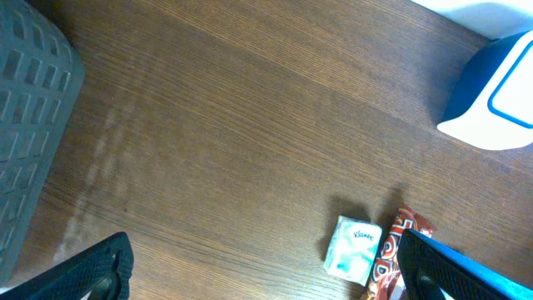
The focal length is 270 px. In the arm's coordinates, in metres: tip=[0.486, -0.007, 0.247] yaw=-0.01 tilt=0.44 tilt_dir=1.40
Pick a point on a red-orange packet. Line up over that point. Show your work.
Red-orange packet: at (384, 282)
Going straight down, the gripper lands at: (251, 172)
Gap right in the image: about 0.168 m
Gap up in the image: about -0.134 m
Image right, in the arm's axes = (cos(yaw), sin(yaw)) = (cos(-0.01), sin(-0.01)) = (1.000, -0.010)
Image up, in the arm's axes = (-sin(yaw), cos(yaw)) = (0.010, 1.000)
Move = gap right * image right + gap up * image up = 0.168 * (1.000, -0.010) + (-0.134) * (0.010, 1.000) = (0.167, -0.136) m
Goal = tip + move = (0.486, -0.007) + (0.167, -0.136) = (0.653, -0.143) m
Length of the move = sqrt(0.167^2 + (-0.136)^2) = 0.215 m
Lined up already (within 0.02 m)? 0.215 >= 0.02, so no
